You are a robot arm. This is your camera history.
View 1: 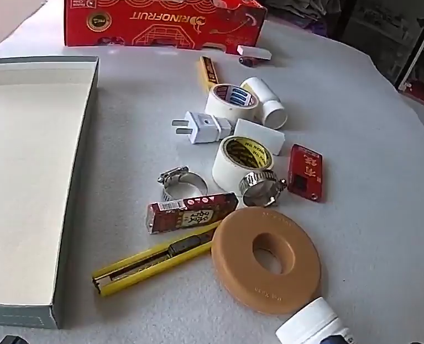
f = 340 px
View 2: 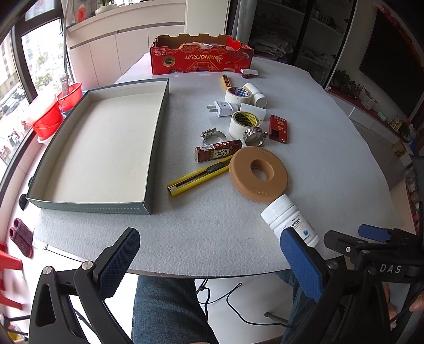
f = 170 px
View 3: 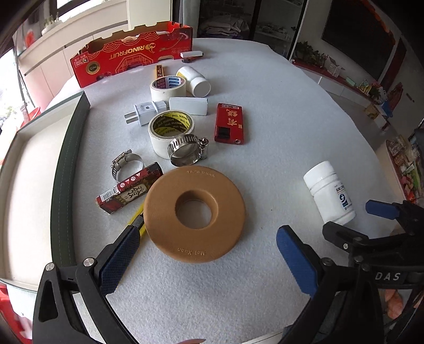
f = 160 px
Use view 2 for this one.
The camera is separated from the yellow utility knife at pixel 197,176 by 22 centimetres.
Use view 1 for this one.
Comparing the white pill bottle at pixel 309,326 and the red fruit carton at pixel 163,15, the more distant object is the red fruit carton.
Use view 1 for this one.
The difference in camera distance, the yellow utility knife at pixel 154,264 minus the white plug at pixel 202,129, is -10 centimetres.
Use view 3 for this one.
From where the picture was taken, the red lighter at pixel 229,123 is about 19 centimetres away.
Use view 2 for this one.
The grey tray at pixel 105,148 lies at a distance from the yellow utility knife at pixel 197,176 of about 16 centimetres.
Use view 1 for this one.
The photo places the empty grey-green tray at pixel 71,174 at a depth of 23 centimetres.
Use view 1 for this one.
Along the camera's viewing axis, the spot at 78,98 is 35 centimetres out.
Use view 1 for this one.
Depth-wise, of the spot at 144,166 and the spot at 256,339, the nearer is the spot at 256,339.
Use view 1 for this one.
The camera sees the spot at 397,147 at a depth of 49 centimetres.
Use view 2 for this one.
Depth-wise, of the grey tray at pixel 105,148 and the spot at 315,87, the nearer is the grey tray at pixel 105,148.
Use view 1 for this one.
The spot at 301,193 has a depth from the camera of 32 centimetres.
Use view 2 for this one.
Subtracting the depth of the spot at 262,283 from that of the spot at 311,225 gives -45 centimetres.
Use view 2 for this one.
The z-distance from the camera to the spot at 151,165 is 20 centimetres.
